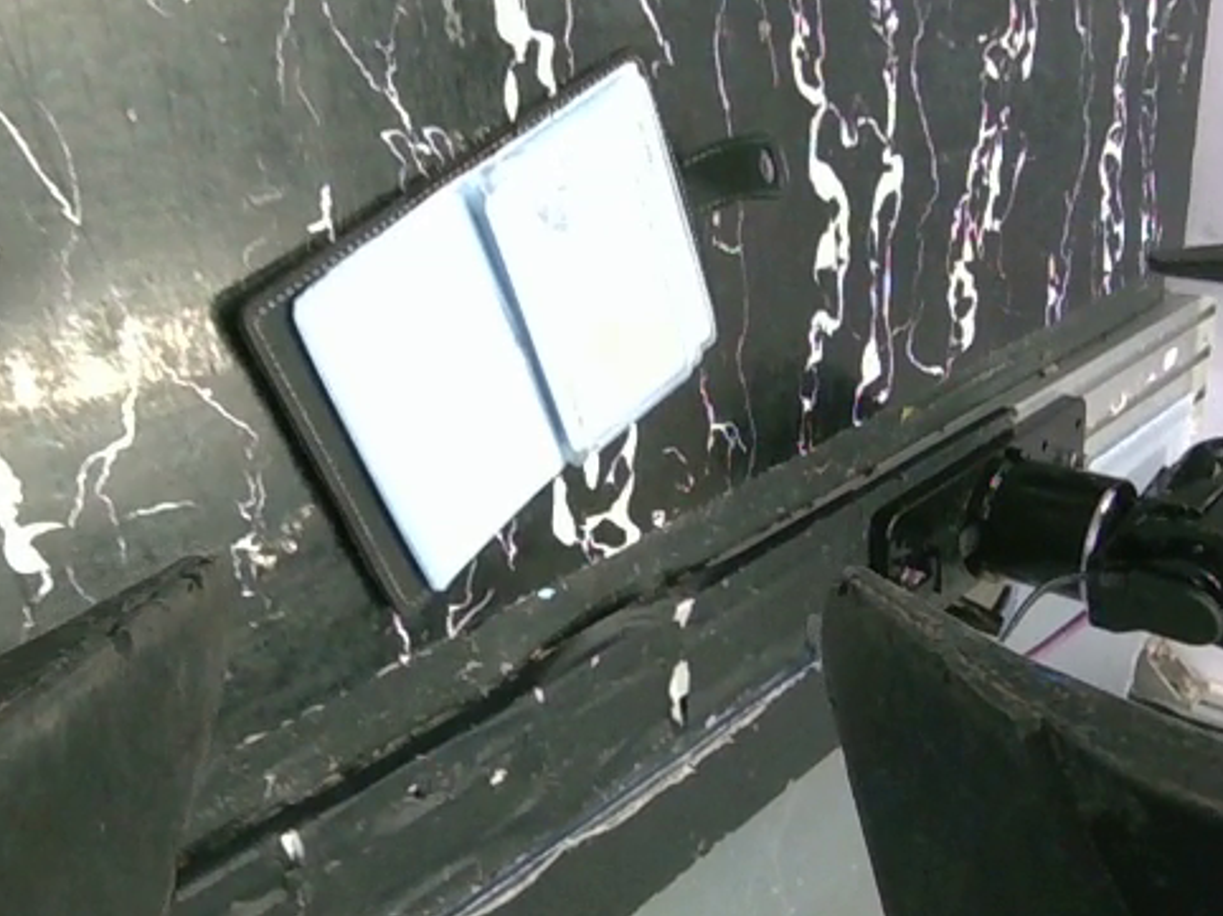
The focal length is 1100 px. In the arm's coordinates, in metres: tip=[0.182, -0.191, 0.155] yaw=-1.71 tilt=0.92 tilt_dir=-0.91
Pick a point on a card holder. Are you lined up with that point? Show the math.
Card holder: at (430, 356)
Where the gripper would land, going straight down: (106, 409)
Gap right in the picture ≈ 0.084 m
Gap up in the picture ≈ 0.004 m
Picture right, in the arm's axes = (cos(yaw), sin(yaw)) = (cos(-1.71), sin(-1.71)) = (-0.139, -0.990)
Picture up, in the arm's axes = (-sin(yaw), cos(yaw)) = (0.990, -0.139)
Move = gap right · picture right + gap up · picture up = 0.084 · (-0.139, -0.990) + 0.004 · (0.990, -0.139) = (-0.008, -0.084) m
Target = tip + move = (0.182, -0.191) + (-0.008, -0.084) = (0.174, -0.275) m
Distance to move = √((-0.008)² + (-0.084)²) = 0.084 m
Lined up (within 0.02 m)? 0.084 ≥ 0.02, so no
